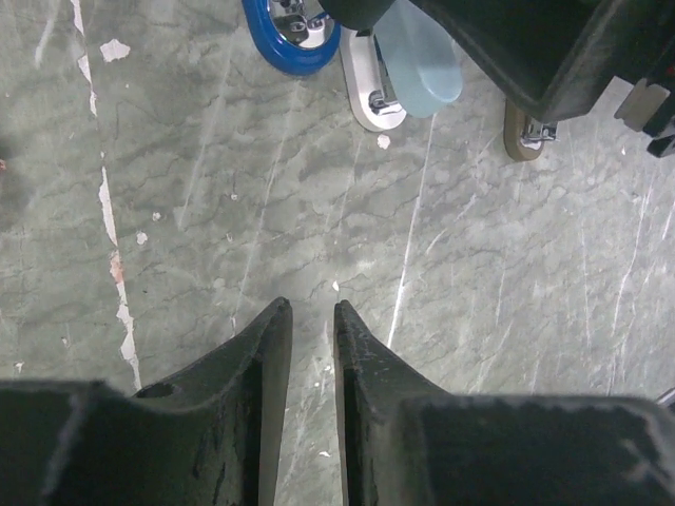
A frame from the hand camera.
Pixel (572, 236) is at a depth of 29.9cm.
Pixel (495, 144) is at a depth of 25.0cm.
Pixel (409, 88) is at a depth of 16.7cm.
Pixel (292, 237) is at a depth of 18.4cm.
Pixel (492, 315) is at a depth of 25.8cm.
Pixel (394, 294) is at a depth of 21.7cm.
